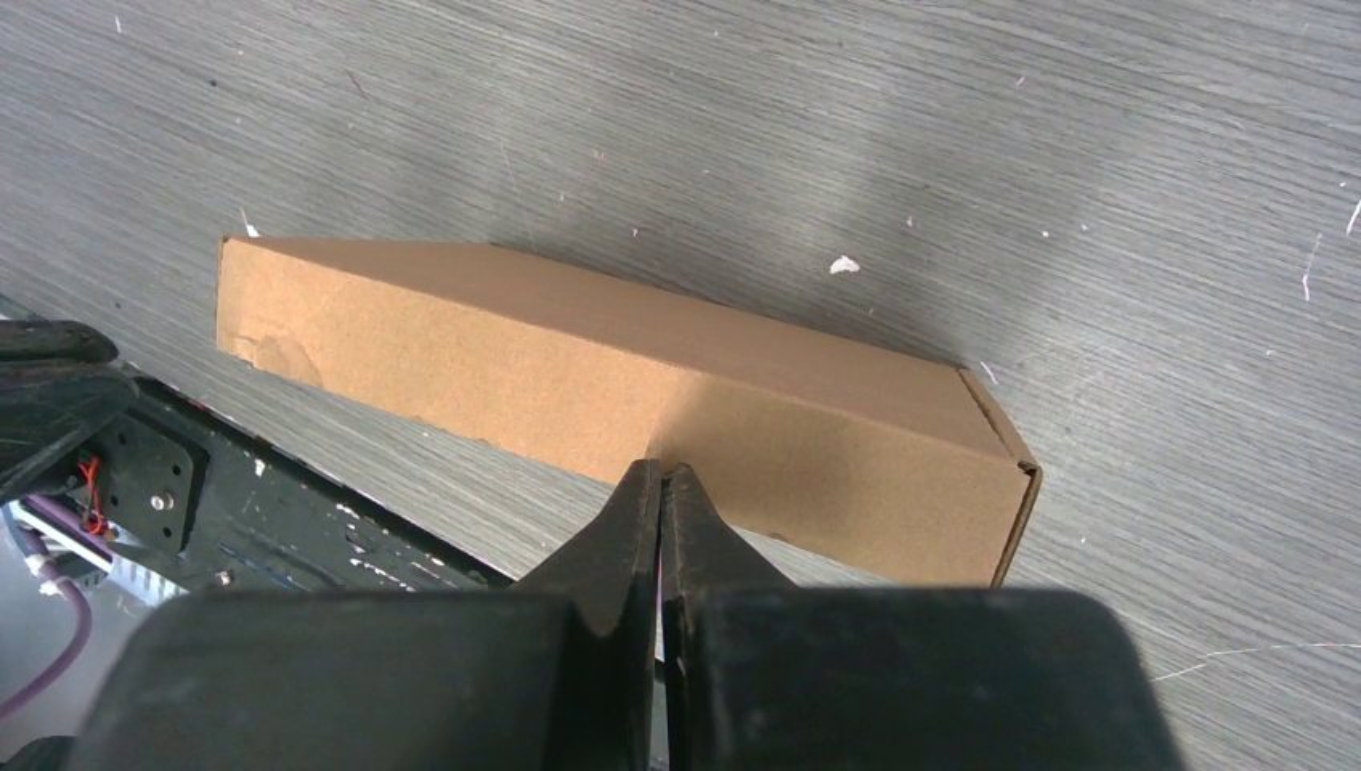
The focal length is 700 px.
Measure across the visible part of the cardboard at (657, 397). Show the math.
Physical size ≈ 19.5 cm
Edges: (219, 272), (1031, 504)
Apparent size = √((1031 − 219)² + (504 − 272)²) = 844 px
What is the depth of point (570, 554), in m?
0.094
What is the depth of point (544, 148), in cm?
28.2
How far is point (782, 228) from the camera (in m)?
0.261
